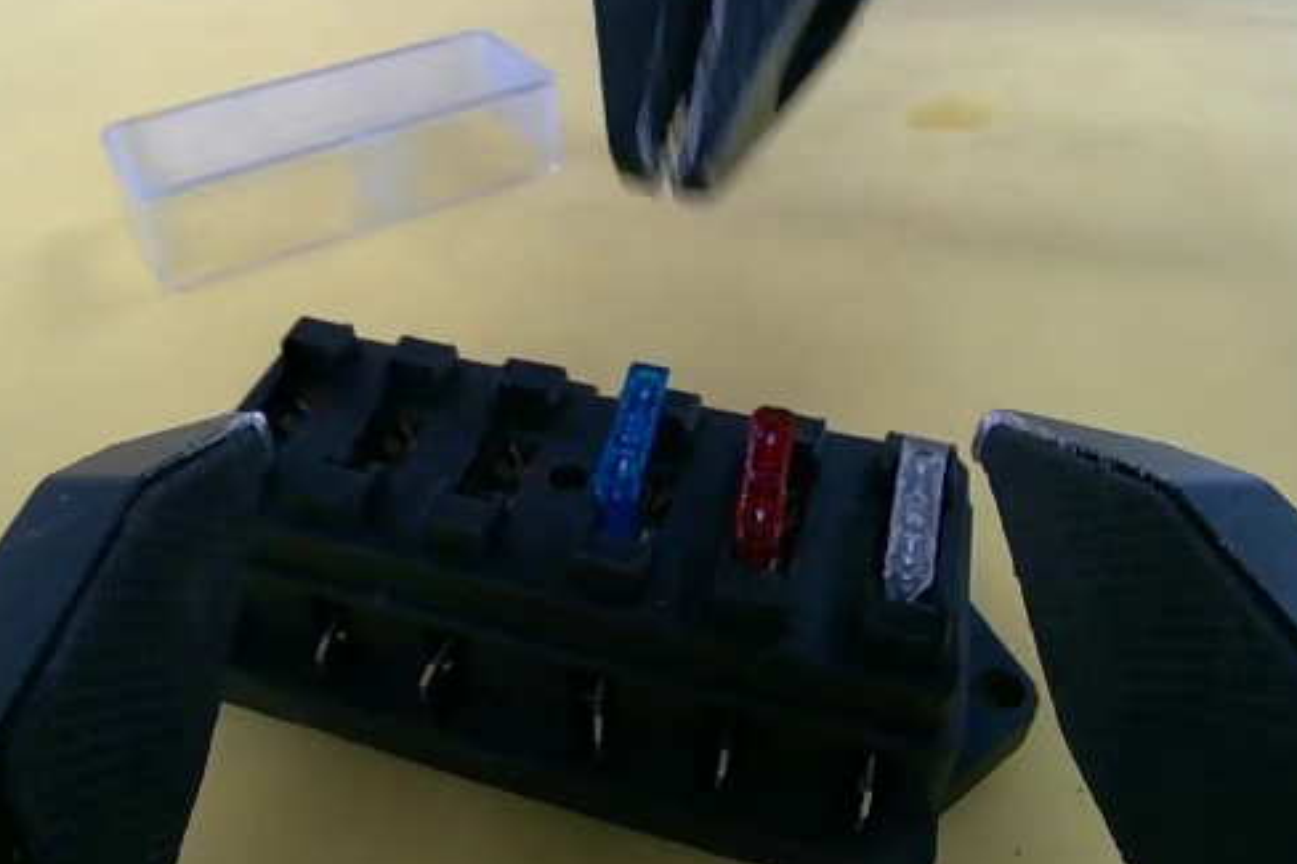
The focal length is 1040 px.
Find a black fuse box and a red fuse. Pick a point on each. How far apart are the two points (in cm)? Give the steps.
Black fuse box: pixel (780, 692), depth ~ 10.7 cm
Red fuse: pixel (764, 506), depth ~ 11.3 cm
Offset across the image ~ 1.8 cm
Depth offset = 11.3 - 10.7 = 0.6 cm
Distance = sqrt(offset across the image**2 + depth offset**2) = sqrt(1.8**2 + 0.6**2) = 1.9 cm
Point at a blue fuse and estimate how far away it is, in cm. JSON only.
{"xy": [620, 479], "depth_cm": 11.8}
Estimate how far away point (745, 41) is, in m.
0.081
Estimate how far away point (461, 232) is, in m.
0.215
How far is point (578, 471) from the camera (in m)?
0.125
